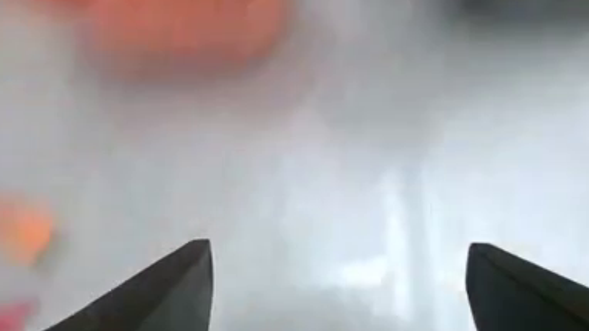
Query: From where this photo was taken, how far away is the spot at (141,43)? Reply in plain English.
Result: The spot at (141,43) is at a depth of 10.7 inches.
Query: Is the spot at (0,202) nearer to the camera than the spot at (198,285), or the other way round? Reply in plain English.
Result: Between the spot at (198,285) and the spot at (0,202), the lens is nearest to the spot at (198,285).
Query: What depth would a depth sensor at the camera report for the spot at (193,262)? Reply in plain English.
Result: The camera depth at the spot at (193,262) is 3.6 inches.
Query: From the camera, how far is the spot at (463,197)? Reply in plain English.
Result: Judging by eye, the spot at (463,197) is 10.8 inches from the camera.
